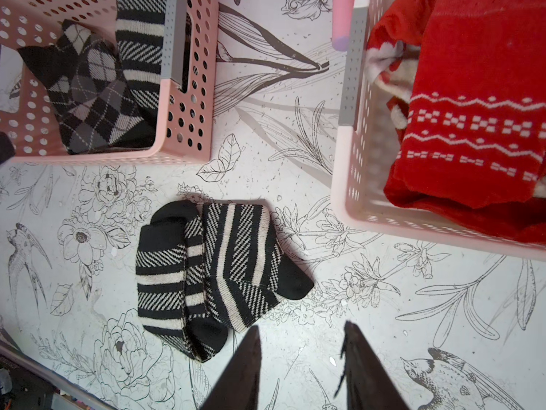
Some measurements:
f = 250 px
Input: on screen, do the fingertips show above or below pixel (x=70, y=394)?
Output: above
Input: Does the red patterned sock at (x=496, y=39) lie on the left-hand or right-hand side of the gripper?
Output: right
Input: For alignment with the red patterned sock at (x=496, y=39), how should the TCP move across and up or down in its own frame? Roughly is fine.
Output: 11cm to the right, 10cm up
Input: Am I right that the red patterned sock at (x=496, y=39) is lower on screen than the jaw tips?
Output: no
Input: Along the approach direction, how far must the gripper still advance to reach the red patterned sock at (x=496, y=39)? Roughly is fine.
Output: 11cm
